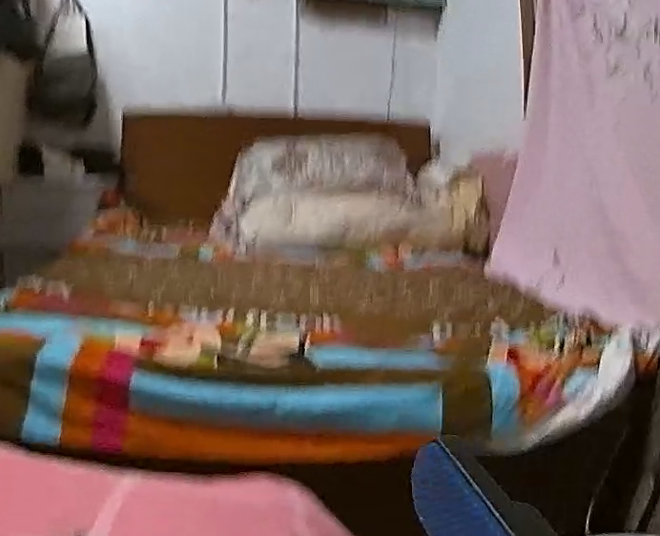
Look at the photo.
How much distance separates the camera from the surface at [233, 251]? Reply in plain English.
=> Estimated at 200 cm.
nearer the camera? the surface at [539, 152] or the surface at [157, 282]
Reply in plain English.
=> The surface at [157, 282], I think.
camera to the surface at [633, 388] distance pls
Reply in plain English.
=> Around 77 cm.
What's the spatial distance between the surface at [233, 251] and the surface at [539, 152]? Reply in plain English.
=> It comes to 108 cm.
Q: distance between the surface at [633, 388] and the surface at [218, 43]? Reply in plain English.
=> Best guess: 233 cm.
I'd like the distance from the camera to the surface at [369, 165]. Reply in plain English.
=> 221 cm.
